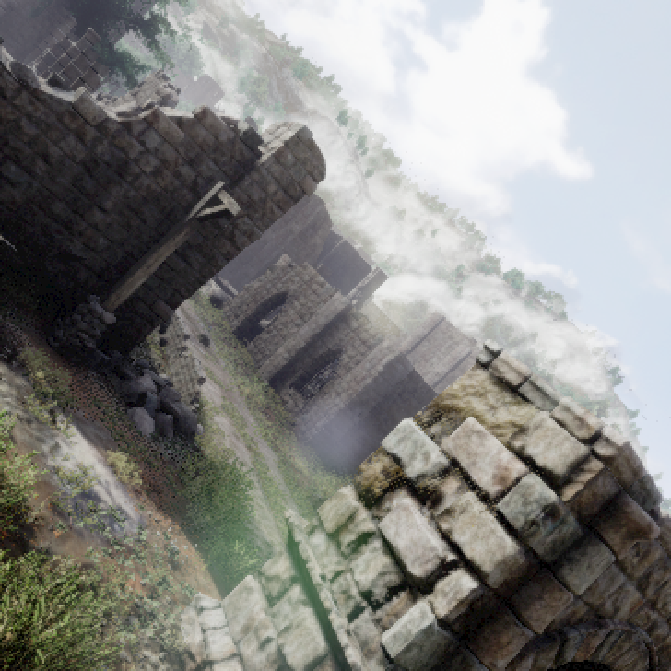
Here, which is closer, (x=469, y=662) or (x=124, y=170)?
(x=469, y=662)

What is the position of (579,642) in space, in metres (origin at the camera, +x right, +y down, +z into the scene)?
(3.24, 4.07, 7.45)

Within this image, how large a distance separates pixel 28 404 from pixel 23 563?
363cm

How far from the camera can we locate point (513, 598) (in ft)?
21.2

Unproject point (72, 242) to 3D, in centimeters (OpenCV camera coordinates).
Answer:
(-575, -201, 1342)

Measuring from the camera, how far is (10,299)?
12.2 m

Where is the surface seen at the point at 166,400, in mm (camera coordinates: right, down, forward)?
(-3987, 1604, 14213)

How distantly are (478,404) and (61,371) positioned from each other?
7698 millimetres

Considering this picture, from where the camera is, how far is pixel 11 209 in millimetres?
12636

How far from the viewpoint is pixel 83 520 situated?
27.0ft

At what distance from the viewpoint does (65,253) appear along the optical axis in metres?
13.4

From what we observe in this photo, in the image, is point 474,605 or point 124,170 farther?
point 124,170

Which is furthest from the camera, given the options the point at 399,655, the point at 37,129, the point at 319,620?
the point at 37,129

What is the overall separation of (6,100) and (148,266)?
154 inches

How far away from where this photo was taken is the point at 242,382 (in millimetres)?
24048

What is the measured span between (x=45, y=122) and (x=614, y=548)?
12418 millimetres

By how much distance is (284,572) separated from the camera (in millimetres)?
7980

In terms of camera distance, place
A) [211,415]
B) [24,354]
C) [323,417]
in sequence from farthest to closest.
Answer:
[323,417]
[211,415]
[24,354]

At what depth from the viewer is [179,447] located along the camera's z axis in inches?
537

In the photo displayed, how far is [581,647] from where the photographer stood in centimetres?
755

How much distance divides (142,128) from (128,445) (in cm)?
667

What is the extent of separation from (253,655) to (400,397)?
20.1 meters
